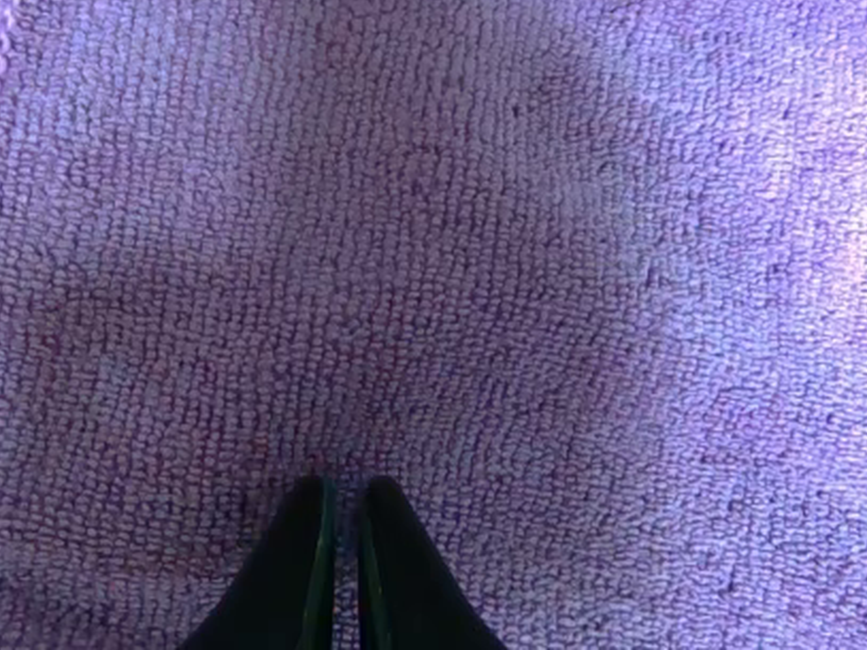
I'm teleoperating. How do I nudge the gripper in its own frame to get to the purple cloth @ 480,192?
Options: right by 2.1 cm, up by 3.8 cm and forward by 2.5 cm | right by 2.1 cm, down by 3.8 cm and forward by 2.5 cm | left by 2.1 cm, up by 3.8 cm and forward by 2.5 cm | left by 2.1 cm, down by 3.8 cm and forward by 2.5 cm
right by 2.1 cm, up by 3.8 cm and forward by 2.5 cm

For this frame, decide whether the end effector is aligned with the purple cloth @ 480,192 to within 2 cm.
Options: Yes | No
No

